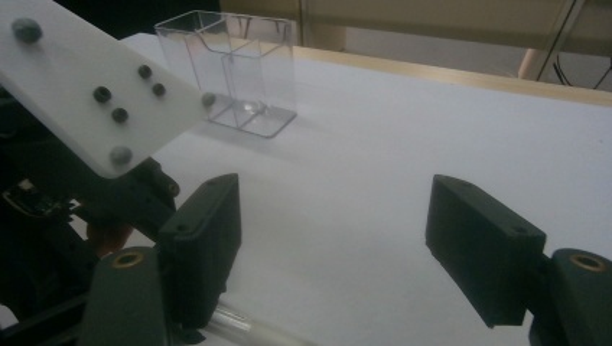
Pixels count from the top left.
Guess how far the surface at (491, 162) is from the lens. 0.283 m
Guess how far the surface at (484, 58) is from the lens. 2.130 m
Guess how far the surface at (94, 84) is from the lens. 0.102 m
